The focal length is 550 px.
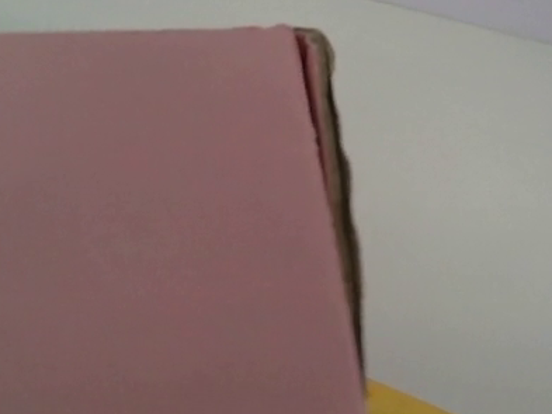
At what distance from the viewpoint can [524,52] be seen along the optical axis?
1.570 feet

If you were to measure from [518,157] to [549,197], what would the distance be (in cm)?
3.7

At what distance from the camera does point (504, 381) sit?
1.012ft

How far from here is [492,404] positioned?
0.30 meters

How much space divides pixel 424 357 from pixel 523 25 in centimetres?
32.5

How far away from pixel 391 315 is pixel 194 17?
241mm

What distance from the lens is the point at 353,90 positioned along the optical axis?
0.39m

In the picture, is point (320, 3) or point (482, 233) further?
point (320, 3)

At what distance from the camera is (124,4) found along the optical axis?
36.8 centimetres

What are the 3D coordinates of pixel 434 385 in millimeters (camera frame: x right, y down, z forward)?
(85, 95, 294)

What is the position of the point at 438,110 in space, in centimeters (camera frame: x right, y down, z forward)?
(12.3, -7.3, 41.0)

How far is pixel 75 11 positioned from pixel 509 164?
32.2cm

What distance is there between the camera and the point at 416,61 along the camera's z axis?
431mm

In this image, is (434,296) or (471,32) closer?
(434,296)

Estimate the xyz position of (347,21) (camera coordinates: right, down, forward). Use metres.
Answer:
(0.057, -0.147, 0.429)

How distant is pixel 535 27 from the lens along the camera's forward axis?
47.3 cm

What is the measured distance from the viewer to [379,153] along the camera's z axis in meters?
0.37

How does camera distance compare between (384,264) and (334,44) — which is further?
(334,44)

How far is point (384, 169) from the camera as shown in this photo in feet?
1.19

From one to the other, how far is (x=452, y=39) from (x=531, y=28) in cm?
7.9

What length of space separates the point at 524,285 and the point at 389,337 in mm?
110
